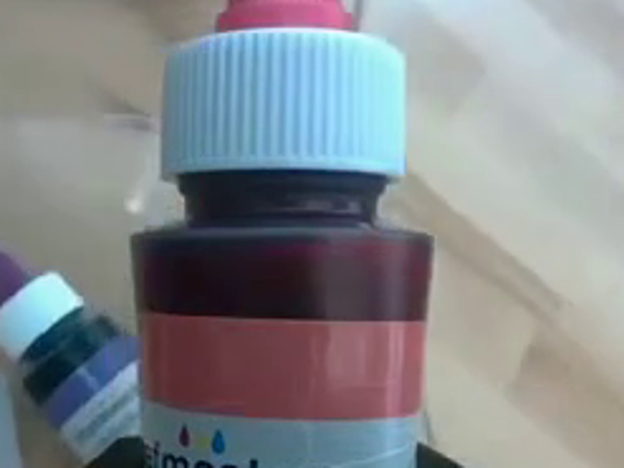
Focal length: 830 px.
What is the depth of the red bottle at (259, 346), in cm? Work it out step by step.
Physical span ~ 3.1 cm
Edges: (142, 346), (423, 346)
Apparent span = 423 - 142 = 281 px
Depth = focal length * physical span / apparent span = 830 * 3.1 / 281 = 9.2 cm
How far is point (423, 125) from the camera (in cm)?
35.2
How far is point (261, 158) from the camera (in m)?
0.09
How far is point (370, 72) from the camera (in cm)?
8.8
